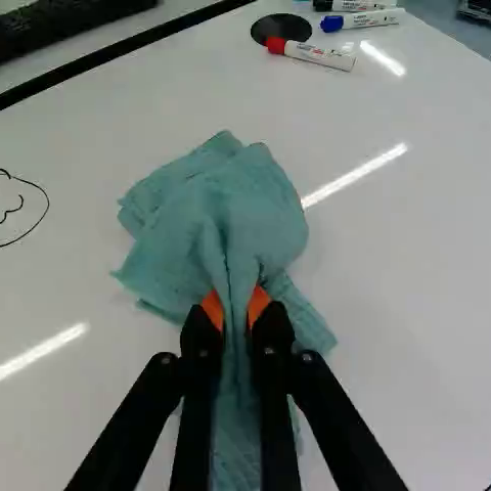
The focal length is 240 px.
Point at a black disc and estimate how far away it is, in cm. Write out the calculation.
Pixel: (286, 26)
Edges: (250, 31), (310, 25)
Size in the image = √((310 − 250)² + (31 − 25)²) = 60 px
True size ≈ 8.9 cm
Distance = focal length × true size / size in the image = 240 × 8.9 / 60 = 35.6 cm
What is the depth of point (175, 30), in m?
0.378
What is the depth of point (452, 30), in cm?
158.5
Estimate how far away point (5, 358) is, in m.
0.202
